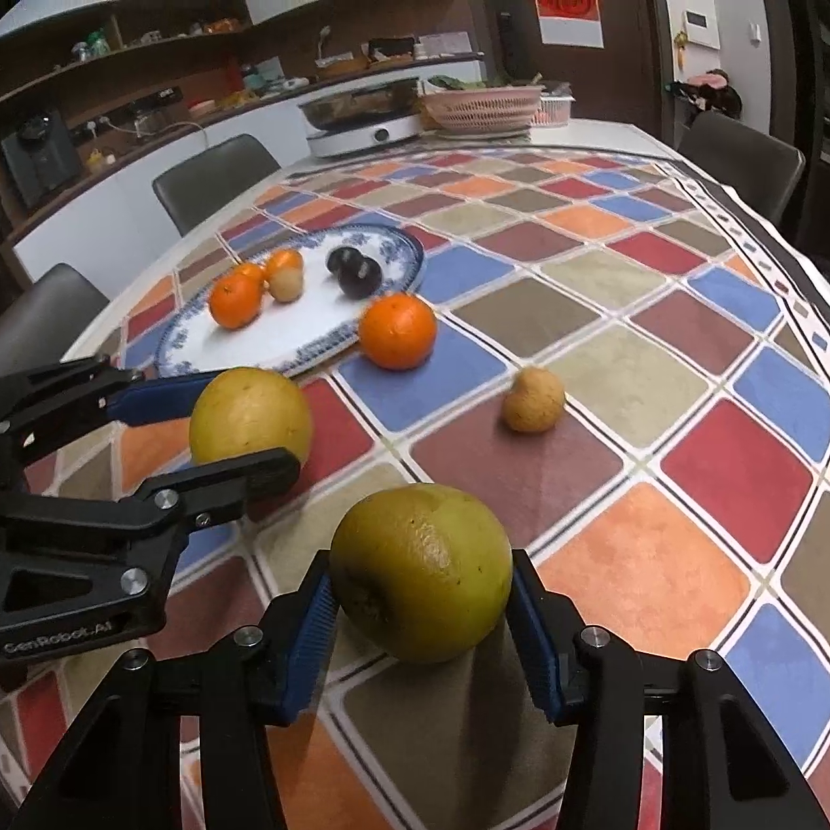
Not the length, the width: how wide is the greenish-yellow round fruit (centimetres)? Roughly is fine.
Roughly 5 cm.

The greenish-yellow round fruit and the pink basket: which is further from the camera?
The pink basket.

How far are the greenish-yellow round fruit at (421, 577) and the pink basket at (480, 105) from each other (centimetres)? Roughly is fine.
Roughly 75 cm.

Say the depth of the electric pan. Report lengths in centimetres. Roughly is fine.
Roughly 57 cm.

